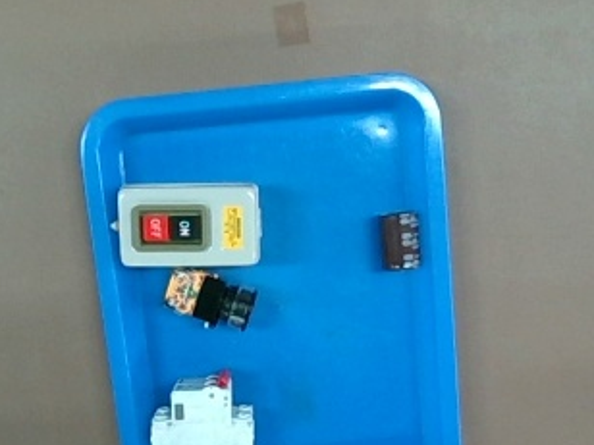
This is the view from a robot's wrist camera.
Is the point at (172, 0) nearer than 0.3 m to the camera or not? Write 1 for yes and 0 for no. 0
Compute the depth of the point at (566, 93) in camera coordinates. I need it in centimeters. 58.9 cm
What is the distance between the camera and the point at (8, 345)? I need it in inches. 22.9 in
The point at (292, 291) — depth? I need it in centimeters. 59.0 cm
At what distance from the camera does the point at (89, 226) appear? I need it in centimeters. 57.9 cm
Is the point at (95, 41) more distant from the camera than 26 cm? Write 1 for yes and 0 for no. 1
